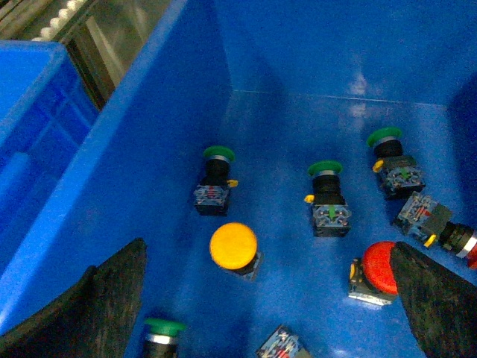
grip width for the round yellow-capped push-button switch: 3.9cm.
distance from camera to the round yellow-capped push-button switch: 24.1cm.
